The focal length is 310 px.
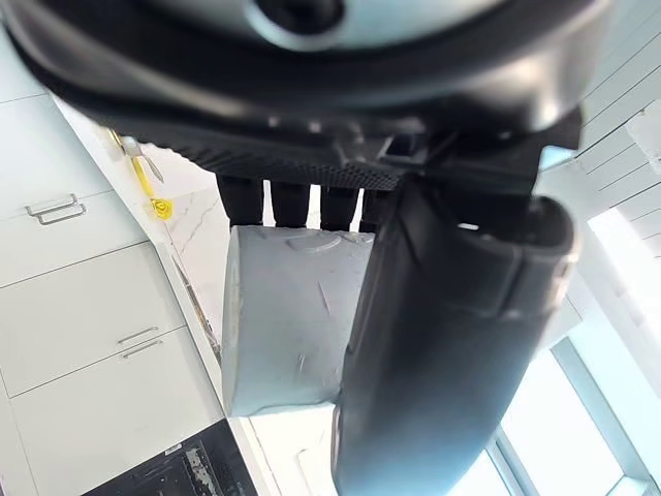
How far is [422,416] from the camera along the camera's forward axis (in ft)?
0.20

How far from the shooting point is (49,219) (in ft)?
3.36

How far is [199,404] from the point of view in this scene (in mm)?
1257

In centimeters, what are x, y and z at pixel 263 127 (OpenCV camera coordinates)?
(-1.2, -2.0, 4.7)

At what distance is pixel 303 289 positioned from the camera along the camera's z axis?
102 mm

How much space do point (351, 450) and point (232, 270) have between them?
67 mm

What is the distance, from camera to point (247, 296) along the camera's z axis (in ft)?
0.32

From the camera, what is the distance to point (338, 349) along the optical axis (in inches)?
3.84

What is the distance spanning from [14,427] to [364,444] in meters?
1.71

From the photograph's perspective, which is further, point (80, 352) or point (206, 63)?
point (80, 352)

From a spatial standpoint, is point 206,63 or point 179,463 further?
point 179,463

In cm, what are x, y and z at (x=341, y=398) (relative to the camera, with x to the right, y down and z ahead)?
(-0.1, 3.6, 8.1)

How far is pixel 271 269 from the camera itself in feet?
0.33

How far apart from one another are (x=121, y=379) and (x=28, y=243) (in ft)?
1.95

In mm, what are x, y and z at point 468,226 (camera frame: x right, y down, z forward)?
(19, -5, 47)

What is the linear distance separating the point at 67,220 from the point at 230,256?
1.32 metres

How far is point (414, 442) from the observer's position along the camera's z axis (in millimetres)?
65

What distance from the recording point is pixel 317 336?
0.10m

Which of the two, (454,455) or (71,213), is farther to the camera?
(71,213)

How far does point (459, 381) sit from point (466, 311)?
15 mm

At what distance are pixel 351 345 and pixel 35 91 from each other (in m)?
1.03

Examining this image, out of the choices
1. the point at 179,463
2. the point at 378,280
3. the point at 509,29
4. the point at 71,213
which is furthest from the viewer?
the point at 179,463

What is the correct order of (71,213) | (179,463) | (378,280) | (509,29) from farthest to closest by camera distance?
(179,463) > (71,213) > (378,280) > (509,29)
